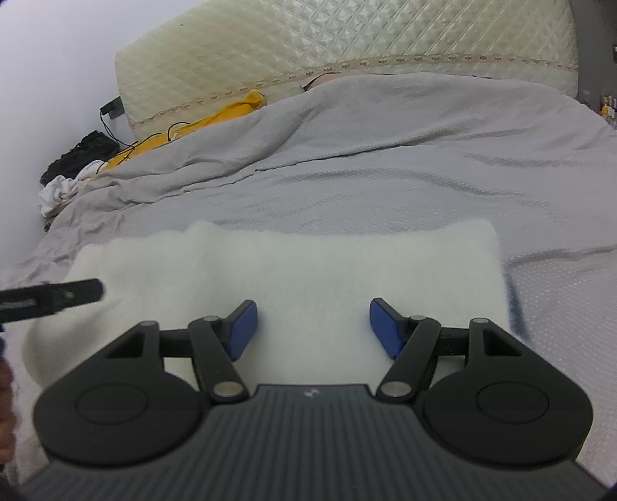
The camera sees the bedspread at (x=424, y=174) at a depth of 38 cm.
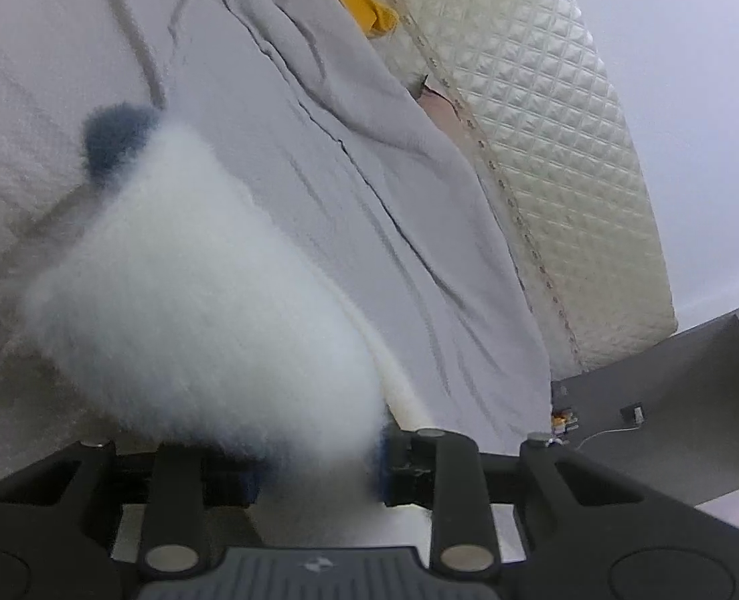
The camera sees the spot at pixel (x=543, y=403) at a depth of 112 cm.
